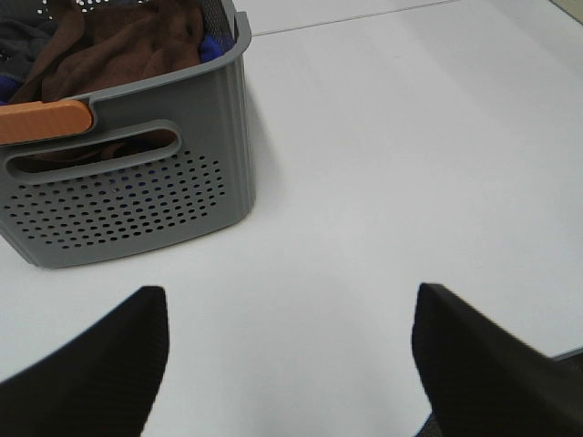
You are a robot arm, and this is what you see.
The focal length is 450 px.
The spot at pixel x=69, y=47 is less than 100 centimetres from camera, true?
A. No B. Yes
B
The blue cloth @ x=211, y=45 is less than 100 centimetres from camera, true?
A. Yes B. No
A
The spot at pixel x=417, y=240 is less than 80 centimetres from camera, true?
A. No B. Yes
B
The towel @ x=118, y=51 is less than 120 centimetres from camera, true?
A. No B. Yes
B
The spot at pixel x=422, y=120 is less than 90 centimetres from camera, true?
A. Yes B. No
A
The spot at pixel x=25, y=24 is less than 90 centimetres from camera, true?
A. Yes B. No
A
